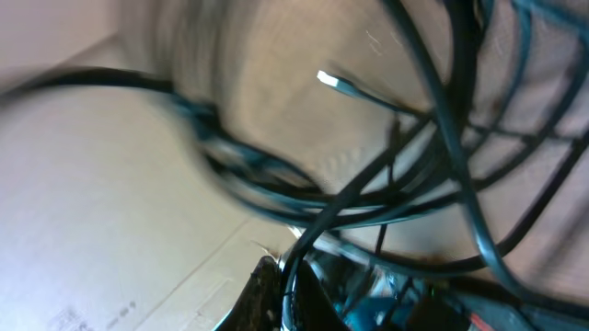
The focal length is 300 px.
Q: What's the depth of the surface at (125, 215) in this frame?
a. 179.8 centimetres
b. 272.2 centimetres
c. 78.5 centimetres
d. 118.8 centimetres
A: c.
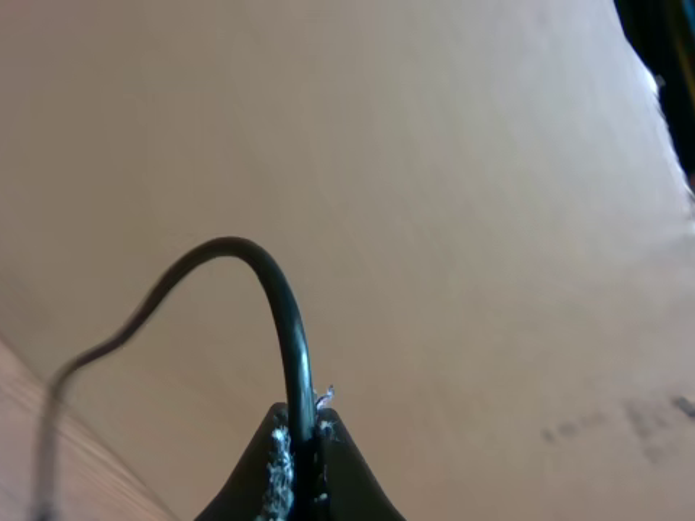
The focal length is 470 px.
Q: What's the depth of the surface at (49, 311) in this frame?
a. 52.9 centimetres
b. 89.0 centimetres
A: a.
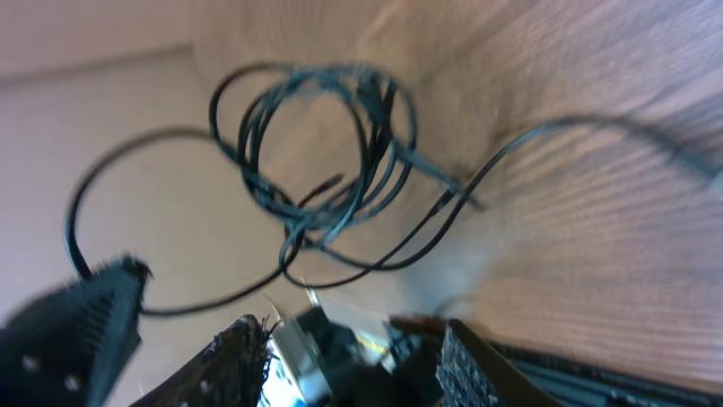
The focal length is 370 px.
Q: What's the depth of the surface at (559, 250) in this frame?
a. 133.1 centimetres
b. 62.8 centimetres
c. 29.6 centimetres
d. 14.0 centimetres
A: c.
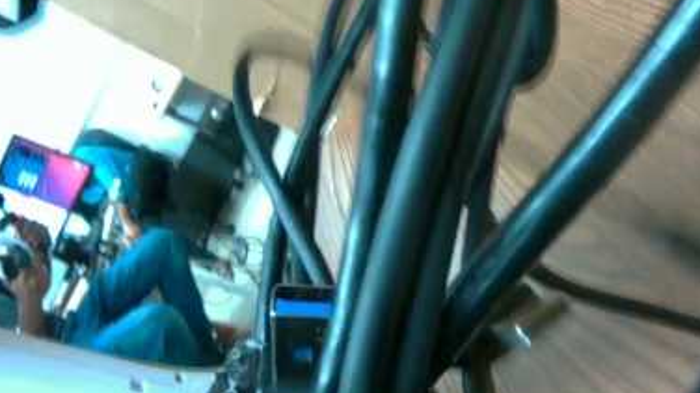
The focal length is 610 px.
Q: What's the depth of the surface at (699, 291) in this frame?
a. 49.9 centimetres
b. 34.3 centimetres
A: b.
